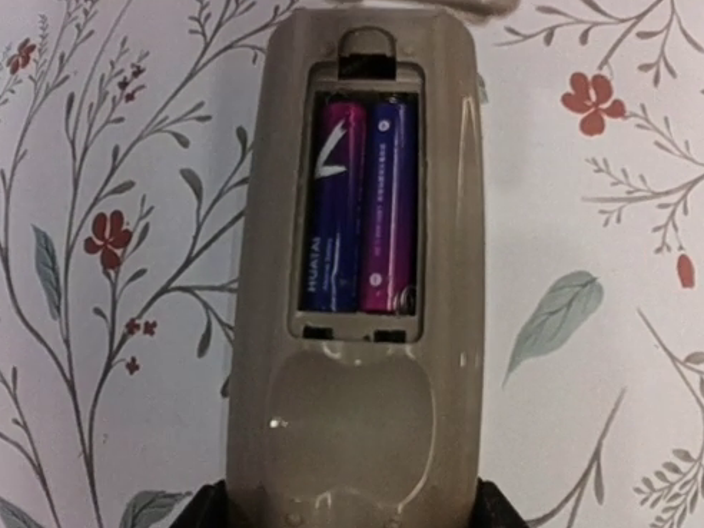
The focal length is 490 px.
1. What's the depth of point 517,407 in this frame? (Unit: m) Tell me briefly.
Relative to the camera, point 517,407 sits at a depth of 0.100 metres.
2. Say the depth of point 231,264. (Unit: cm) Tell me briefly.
The range from the camera to point 231,264 is 11.2 centimetres.
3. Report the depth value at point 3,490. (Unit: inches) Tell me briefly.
The depth of point 3,490 is 4.2 inches.
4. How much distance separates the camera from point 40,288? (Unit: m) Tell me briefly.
The z-distance from the camera to point 40,288 is 0.117 metres.
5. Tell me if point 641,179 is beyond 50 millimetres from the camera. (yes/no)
Yes.
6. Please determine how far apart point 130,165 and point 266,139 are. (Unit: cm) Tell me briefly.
Point 130,165 and point 266,139 are 5.0 centimetres apart.
